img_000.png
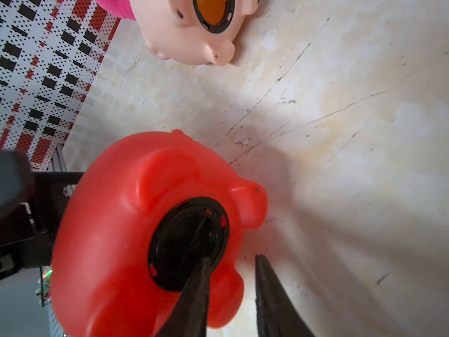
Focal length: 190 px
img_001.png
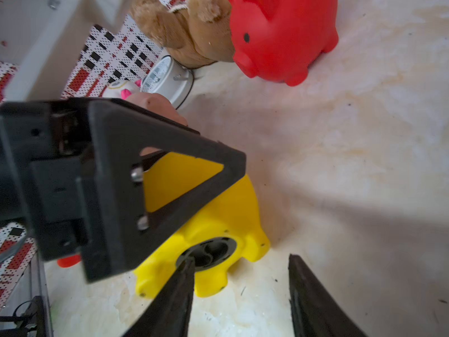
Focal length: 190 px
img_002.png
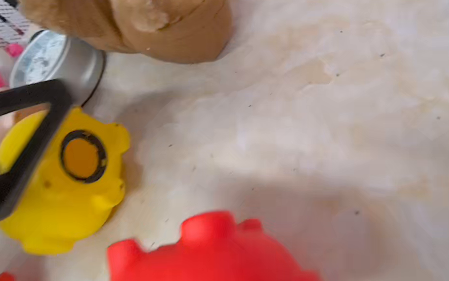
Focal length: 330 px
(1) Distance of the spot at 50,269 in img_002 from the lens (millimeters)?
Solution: approx. 337 millimetres
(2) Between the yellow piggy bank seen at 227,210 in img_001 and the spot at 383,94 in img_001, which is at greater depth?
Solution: the spot at 383,94 in img_001
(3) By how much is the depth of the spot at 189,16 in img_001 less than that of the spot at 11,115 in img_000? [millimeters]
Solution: 170 millimetres
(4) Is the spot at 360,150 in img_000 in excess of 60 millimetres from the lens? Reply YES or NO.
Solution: YES
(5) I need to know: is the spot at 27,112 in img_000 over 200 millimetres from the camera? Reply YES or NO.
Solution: YES
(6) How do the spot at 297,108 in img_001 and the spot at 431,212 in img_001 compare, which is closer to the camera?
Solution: the spot at 431,212 in img_001
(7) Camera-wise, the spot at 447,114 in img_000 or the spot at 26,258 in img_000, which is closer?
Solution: the spot at 447,114 in img_000
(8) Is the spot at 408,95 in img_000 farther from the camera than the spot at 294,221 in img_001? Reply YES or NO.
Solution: NO
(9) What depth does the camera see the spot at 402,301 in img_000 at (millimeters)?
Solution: approx. 92 millimetres
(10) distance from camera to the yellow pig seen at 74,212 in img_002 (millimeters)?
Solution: approx. 277 millimetres
